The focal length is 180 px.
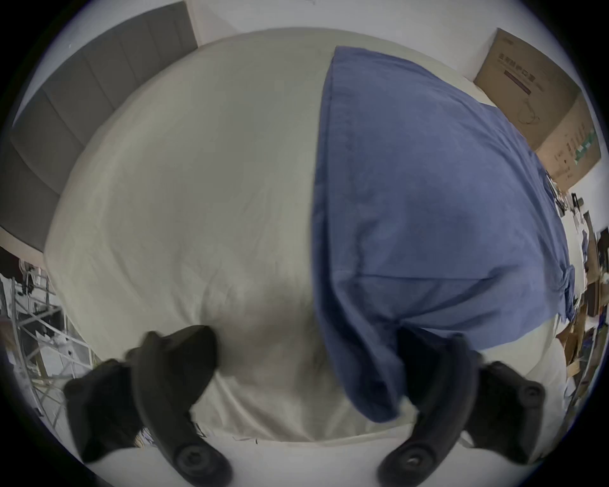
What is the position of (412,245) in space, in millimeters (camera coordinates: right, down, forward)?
(67, 1, 100)

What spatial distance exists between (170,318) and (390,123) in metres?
0.227

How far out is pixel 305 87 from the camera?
142mm

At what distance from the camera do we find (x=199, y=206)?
10.4 centimetres

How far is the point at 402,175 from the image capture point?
0.358ft

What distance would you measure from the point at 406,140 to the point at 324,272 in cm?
12.5

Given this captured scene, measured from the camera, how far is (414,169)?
10.9 cm

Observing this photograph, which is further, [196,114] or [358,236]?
[196,114]

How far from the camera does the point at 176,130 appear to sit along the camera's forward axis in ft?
0.432

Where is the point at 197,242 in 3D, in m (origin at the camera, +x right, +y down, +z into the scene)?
(-0.069, -0.001, 0.103)

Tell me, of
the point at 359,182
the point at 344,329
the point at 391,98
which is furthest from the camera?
the point at 391,98

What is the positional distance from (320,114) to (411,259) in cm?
13.4

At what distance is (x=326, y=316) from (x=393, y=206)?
0.079m

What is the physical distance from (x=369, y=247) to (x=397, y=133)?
0.103m

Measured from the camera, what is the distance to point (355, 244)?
0.098 metres

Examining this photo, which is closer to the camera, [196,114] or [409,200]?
[409,200]

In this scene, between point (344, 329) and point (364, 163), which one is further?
point (364, 163)

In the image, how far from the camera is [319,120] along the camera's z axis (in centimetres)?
12.6

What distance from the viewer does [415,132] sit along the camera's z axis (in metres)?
0.117

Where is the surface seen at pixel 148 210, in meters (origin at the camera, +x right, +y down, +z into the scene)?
(-0.123, -0.027, 0.106)

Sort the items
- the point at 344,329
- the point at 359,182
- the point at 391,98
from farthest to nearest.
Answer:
1. the point at 391,98
2. the point at 359,182
3. the point at 344,329

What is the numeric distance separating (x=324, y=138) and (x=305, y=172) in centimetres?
3.5

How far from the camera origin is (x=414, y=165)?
11.0 cm
